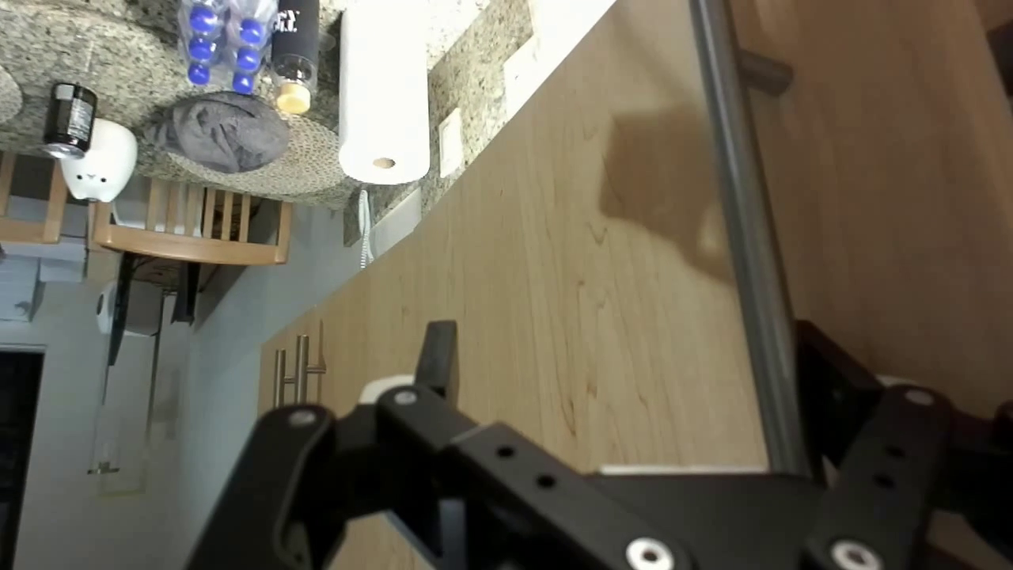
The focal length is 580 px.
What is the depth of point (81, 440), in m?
3.65
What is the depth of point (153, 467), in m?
3.78
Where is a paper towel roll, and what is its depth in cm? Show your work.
Location: (385, 84)
Edges: (339, 92), (427, 92)
Apparent span = 427 - 339 = 88 px
True span ~ 15.3 cm
Distance from the camera = focal length * true span / apparent span = 580 * 15.3 / 88 = 100.8 cm
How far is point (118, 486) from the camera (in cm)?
367.5
